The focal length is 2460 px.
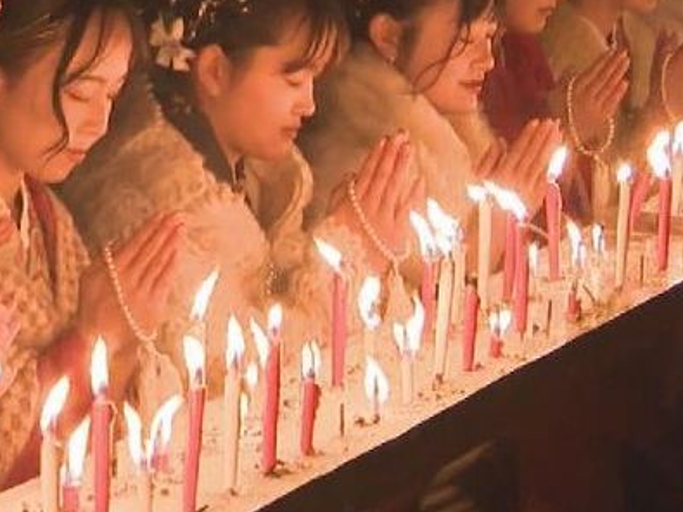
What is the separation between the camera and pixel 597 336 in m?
5.31

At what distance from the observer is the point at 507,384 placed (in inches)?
193

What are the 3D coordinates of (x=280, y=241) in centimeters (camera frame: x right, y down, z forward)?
(-14, -3, 566)

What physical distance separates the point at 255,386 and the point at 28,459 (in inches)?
19.1

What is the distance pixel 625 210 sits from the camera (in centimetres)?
565

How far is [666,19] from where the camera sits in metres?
7.92

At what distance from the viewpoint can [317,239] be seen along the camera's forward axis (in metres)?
5.09

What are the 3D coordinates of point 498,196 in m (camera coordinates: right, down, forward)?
(0.34, -0.13, 5.42)

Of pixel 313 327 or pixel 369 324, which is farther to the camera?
pixel 313 327

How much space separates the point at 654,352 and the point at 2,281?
6.30 ft

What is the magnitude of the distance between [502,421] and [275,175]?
3.60 feet

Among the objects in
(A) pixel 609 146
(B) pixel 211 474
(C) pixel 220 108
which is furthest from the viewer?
(A) pixel 609 146

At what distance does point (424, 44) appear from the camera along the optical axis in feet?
20.2

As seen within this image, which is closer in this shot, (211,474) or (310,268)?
(211,474)

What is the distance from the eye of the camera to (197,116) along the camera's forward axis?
5.46m

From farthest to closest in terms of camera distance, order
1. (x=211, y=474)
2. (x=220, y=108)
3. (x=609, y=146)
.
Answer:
(x=609, y=146)
(x=220, y=108)
(x=211, y=474)

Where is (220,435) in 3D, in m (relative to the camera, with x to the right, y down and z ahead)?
(-0.22, 0.32, 4.46)

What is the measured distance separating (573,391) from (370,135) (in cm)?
98

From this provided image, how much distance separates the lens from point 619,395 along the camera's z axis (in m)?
5.70

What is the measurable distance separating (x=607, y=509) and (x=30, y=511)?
6.40 ft

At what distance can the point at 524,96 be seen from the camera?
22.9 feet

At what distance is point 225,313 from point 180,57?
558 millimetres
